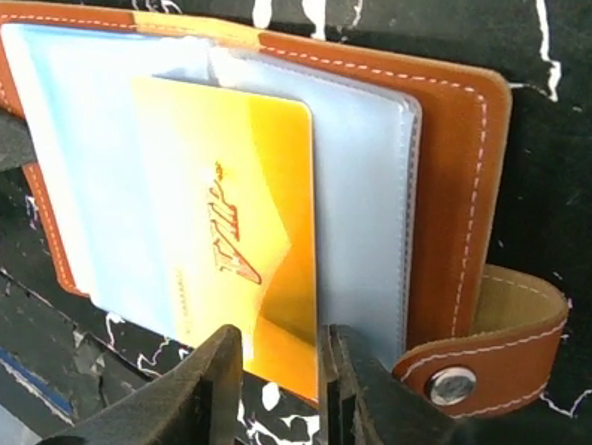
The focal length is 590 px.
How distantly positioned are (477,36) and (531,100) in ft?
0.051

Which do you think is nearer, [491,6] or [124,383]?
[491,6]

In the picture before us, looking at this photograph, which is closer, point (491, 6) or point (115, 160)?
point (491, 6)

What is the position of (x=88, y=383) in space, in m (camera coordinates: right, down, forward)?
(-0.100, 0.078, 0.280)

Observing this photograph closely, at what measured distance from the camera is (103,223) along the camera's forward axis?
186 millimetres

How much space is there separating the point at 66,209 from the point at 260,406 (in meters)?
0.093

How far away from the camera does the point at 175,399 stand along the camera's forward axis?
90 mm

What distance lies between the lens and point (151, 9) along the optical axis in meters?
0.157

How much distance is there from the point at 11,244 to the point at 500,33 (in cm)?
23.0

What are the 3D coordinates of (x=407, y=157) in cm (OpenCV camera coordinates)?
(2.1, -1.2, 10.9)

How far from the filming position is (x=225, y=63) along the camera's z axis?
0.132 metres

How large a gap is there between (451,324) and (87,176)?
11.7 centimetres

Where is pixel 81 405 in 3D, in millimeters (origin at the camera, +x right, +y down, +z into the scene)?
(-109, 93, 294)

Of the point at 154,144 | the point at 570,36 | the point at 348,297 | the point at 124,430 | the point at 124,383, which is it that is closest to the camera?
the point at 124,430

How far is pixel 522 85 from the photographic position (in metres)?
0.110

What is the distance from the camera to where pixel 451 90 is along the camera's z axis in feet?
0.347

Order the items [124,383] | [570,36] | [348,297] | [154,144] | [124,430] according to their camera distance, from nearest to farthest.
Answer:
1. [124,430]
2. [570,36]
3. [348,297]
4. [154,144]
5. [124,383]

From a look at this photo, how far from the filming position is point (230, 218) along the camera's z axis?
14.8 centimetres

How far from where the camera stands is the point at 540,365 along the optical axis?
0.353 feet

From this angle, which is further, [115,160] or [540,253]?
[115,160]

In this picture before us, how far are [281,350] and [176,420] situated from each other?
0.077m

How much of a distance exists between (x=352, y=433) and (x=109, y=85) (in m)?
0.115

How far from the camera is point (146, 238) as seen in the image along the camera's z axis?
176 millimetres
